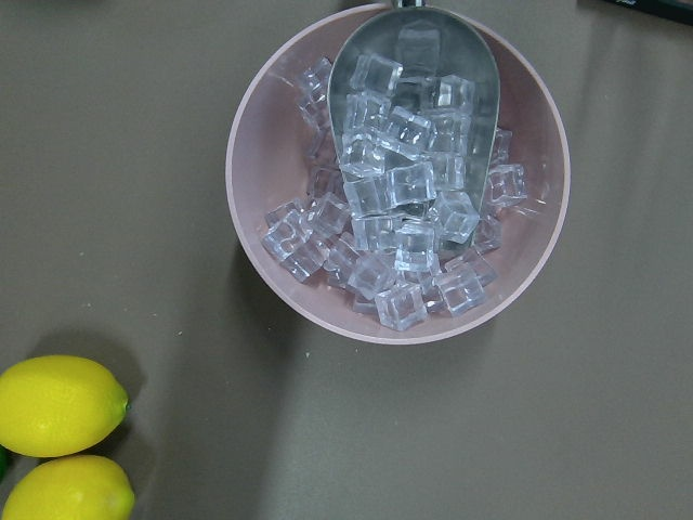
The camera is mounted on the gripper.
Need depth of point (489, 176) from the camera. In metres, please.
About 0.33 metres from the camera.
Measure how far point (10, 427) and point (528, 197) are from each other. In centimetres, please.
Somewhere around 37 centimetres.
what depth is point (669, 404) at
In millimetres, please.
Somewhere near 380 millimetres.
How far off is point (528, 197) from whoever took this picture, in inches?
Its depth is about 13 inches.
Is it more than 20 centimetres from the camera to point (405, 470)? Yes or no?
Yes.
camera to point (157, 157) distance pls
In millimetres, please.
I'd estimate 389 millimetres.
